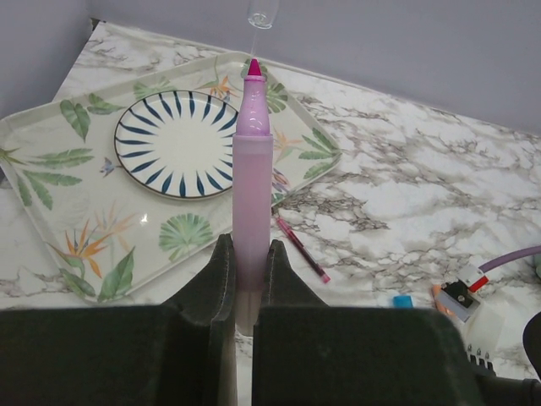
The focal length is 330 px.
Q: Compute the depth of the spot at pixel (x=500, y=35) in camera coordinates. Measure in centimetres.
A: About 59.7 cm from the camera.
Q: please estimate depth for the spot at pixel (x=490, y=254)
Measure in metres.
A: Approximately 0.558 m.
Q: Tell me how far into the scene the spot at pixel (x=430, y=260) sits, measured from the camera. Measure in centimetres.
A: Looks like 52.1 cm.
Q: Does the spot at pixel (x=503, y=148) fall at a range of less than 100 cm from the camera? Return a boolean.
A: True
